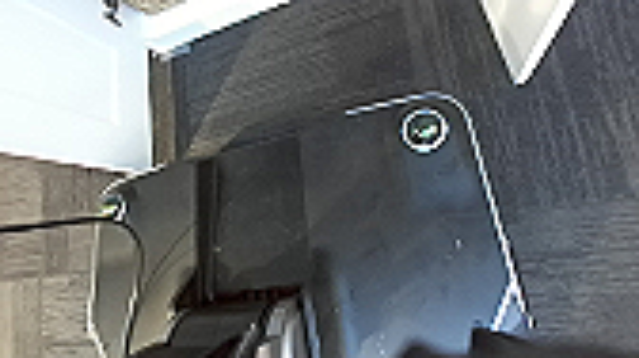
From this vantage point, how far off is the surface at (469, 28)?
Options: 489.2 cm | 66.1 cm | 128.9 cm | 251.1 cm
-> 66.1 cm
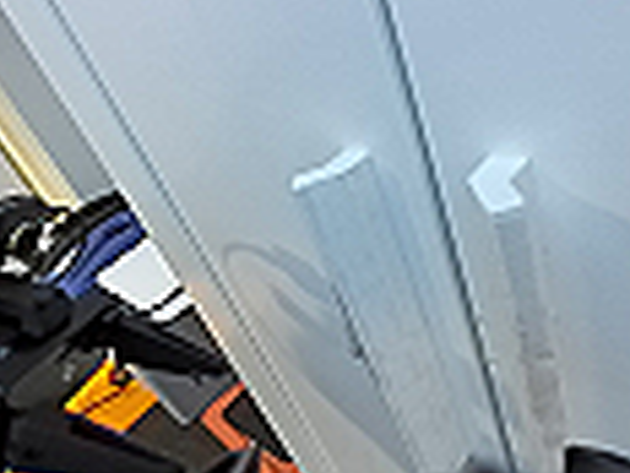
From this vantage point, how far off is the surface at (268, 182)?
Options: 49.4 cm | 27.0 cm | 90.4 cm | 165.4 cm
-> 27.0 cm
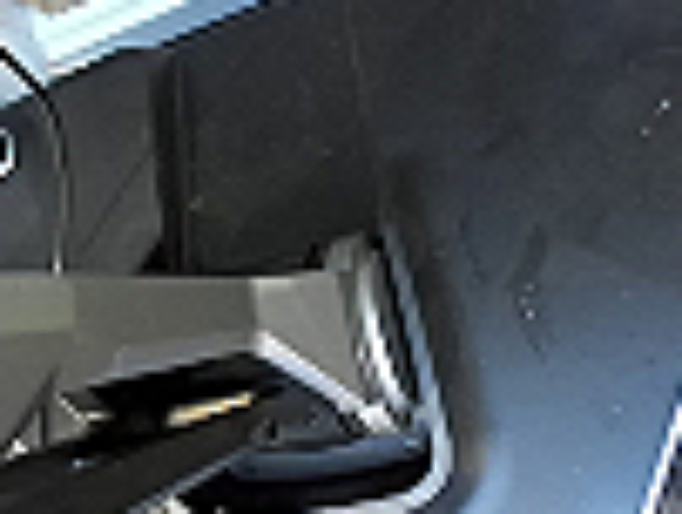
From this vantage point, how far off is the surface at (273, 50)?
Options: 52.4 cm | 20.2 cm | 32.5 cm | 12.5 cm
-> 52.4 cm
